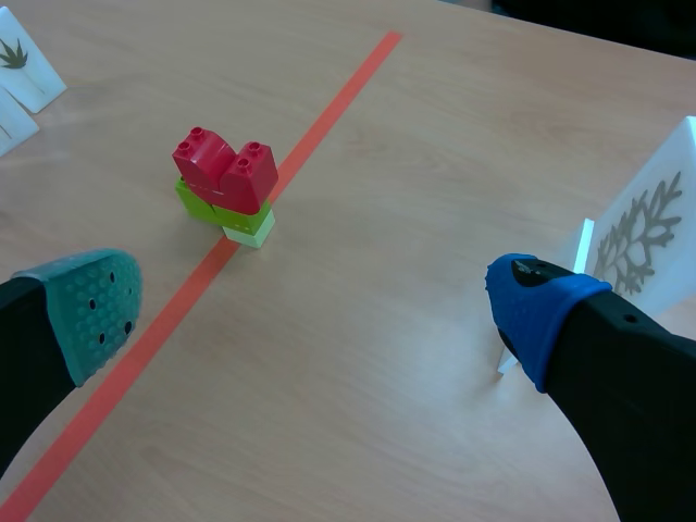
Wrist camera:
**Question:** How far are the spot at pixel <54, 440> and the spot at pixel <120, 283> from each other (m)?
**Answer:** 0.279m.

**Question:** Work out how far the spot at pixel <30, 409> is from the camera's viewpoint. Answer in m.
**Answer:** 0.078m.

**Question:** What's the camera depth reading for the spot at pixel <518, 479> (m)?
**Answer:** 0.281m.

